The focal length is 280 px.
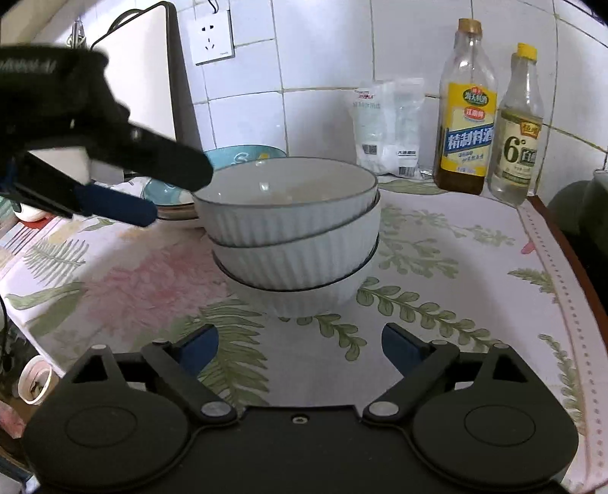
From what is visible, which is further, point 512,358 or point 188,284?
point 188,284

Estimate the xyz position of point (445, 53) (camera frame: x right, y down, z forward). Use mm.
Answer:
(205, -296, 272)

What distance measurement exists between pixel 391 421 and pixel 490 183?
1.338ft

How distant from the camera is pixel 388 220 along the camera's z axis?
0.910ft

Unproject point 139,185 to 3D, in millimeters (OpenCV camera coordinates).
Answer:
(-294, -148, 449)

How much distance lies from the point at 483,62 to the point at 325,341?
382mm

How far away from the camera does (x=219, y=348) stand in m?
0.178

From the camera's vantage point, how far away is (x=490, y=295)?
0.615 feet

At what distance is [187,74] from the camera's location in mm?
412

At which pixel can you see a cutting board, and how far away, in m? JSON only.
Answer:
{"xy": [152, 87], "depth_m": 0.405}

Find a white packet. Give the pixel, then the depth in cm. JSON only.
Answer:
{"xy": [388, 125], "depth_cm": 33.9}

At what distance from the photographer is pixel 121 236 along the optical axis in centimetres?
30.9

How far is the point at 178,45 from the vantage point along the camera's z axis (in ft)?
1.200

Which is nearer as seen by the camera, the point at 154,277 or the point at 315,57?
the point at 154,277

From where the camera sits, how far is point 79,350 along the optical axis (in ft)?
0.582

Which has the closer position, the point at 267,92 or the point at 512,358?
the point at 512,358

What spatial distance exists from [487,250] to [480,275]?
0.042 meters

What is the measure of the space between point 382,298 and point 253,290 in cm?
9.4

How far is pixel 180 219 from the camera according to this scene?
0.286m
